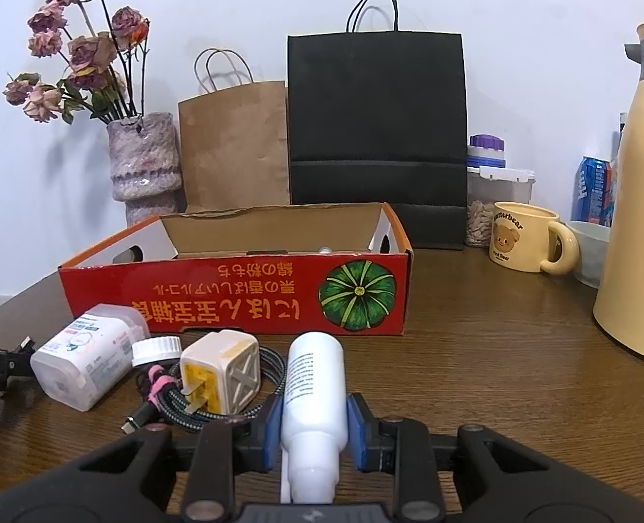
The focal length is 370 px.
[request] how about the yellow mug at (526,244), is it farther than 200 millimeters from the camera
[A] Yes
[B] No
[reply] A
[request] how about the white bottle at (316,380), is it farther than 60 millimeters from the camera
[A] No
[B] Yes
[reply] B
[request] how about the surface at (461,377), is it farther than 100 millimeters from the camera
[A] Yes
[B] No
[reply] A
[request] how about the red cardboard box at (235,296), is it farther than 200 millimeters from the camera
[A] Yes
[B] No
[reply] A
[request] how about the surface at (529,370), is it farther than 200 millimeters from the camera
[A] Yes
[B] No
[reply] A
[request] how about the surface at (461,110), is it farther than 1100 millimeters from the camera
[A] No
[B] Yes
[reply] A
